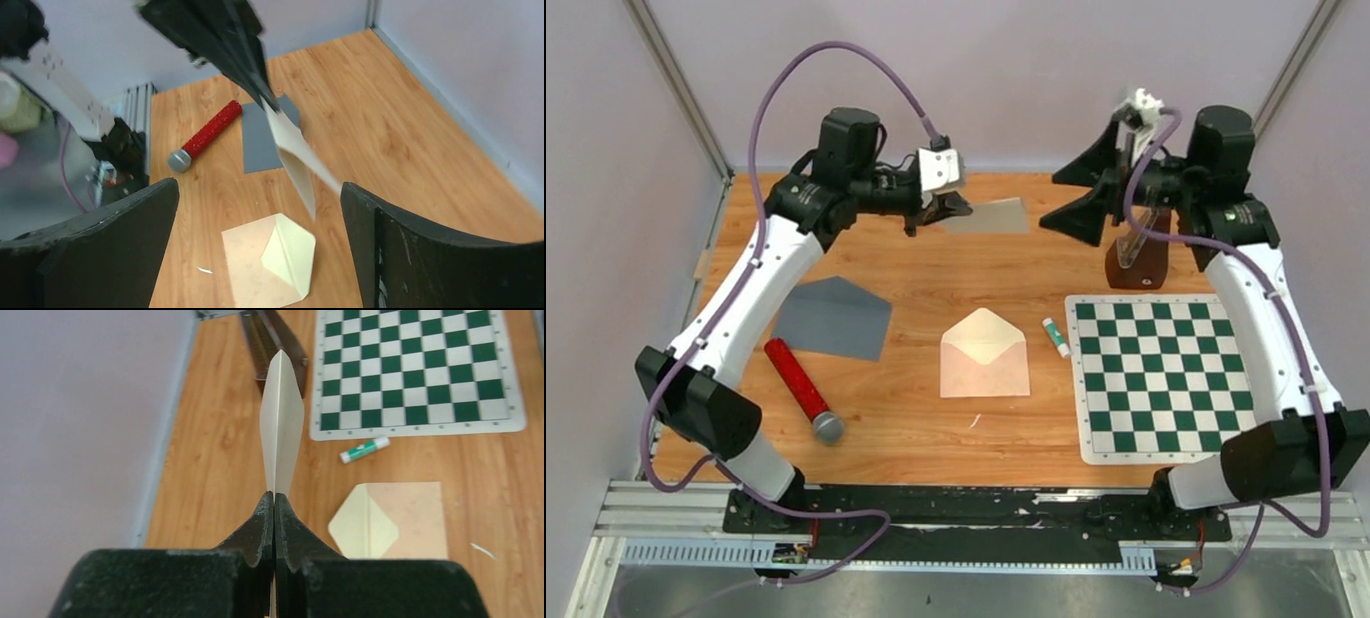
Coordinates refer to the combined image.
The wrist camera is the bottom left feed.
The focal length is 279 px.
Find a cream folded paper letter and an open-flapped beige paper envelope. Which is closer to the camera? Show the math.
Cream folded paper letter: pixel (282, 426), depth ≈ 14.2 cm
Open-flapped beige paper envelope: pixel (397, 518), depth ≈ 43.1 cm
Compare the depths: 14.2 < 43.1
Answer: cream folded paper letter
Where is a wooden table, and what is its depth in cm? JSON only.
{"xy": [213, 470], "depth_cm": 57.6}
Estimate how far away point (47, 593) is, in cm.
43.4
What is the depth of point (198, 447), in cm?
60.9
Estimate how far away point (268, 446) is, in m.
0.149
